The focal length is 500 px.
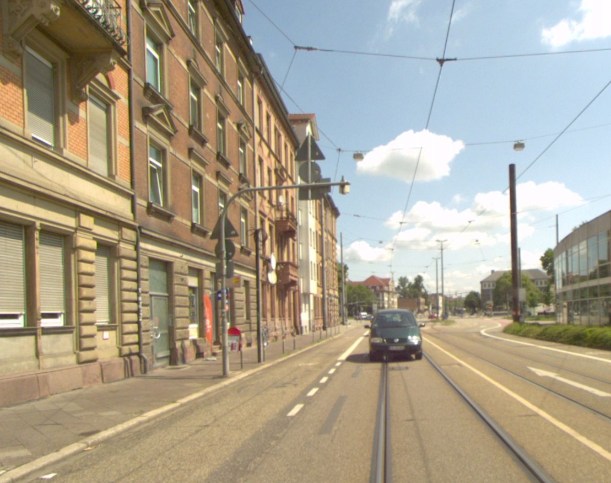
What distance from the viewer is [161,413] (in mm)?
9203

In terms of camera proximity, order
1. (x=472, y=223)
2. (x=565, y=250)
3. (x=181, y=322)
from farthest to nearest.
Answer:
(x=565, y=250) → (x=472, y=223) → (x=181, y=322)

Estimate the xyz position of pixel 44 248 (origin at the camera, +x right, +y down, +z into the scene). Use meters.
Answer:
(-5.26, 0.25, 11.58)

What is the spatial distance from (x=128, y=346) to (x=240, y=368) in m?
3.72

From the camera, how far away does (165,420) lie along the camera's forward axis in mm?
8768

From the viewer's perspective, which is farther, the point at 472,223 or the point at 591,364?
the point at 472,223

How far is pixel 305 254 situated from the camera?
4191 centimetres

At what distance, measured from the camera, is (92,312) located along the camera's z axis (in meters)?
12.5

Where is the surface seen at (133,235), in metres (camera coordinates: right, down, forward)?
(-4.44, -0.04, 14.62)

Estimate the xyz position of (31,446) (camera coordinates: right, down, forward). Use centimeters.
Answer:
(-363, 281, 715)

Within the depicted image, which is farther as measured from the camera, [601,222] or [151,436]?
[601,222]

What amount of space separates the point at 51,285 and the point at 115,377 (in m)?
2.79

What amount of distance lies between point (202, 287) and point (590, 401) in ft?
48.2

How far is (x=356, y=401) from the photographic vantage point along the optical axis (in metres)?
9.13

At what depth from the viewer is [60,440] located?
7388mm

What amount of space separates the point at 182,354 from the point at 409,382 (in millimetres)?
8487

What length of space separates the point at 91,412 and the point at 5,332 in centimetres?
225

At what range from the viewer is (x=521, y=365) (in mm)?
13535

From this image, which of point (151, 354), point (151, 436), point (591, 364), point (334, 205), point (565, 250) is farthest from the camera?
point (334, 205)

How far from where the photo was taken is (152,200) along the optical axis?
1717 cm

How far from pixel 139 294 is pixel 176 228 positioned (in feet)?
11.6

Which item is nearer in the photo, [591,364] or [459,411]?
[459,411]

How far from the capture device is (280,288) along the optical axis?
32.1 m
